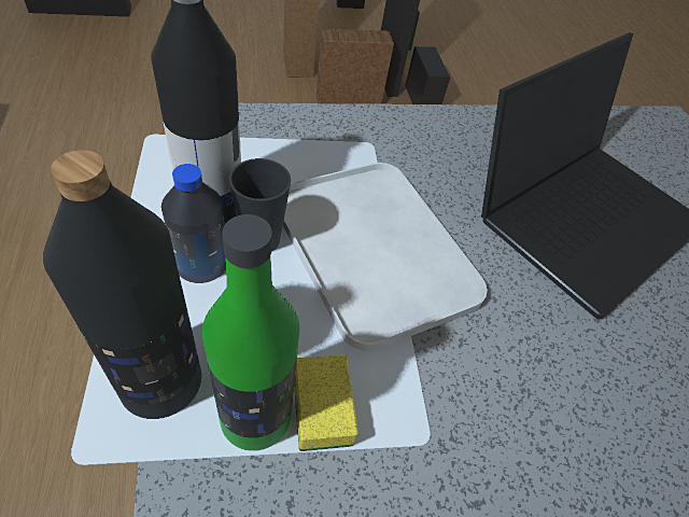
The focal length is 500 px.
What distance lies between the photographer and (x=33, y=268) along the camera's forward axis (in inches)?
66.41

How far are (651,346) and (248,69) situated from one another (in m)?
2.363

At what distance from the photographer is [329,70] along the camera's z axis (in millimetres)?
2275

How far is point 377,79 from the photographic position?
7.711 ft

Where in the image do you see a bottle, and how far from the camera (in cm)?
(195,225), 55.4 cm

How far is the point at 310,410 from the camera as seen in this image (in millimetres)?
513

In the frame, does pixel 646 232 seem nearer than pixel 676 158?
Yes

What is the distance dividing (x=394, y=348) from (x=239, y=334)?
295mm

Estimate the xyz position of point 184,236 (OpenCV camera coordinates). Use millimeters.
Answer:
(-180, -25, 566)

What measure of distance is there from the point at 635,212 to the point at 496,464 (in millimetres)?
502

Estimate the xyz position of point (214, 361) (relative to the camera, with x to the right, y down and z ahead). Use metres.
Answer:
(-0.098, 0.078, 0.380)

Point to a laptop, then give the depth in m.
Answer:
(576, 184), 0.832 m

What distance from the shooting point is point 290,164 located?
2.609ft

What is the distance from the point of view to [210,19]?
507 mm

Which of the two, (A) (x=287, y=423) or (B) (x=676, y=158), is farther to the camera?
(B) (x=676, y=158)

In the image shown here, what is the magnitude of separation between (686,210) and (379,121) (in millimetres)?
533

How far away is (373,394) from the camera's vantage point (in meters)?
0.573

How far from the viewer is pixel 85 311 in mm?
363

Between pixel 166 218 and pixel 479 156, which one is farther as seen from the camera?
pixel 479 156
